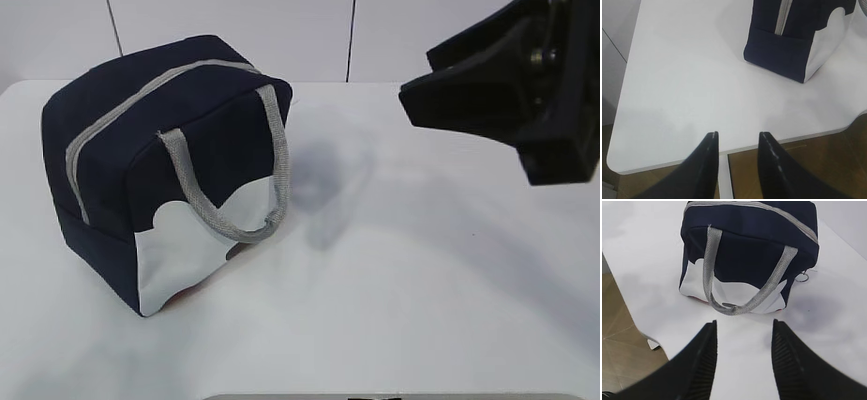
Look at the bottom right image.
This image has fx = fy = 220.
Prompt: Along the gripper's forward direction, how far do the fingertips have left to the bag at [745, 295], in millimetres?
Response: 251 mm

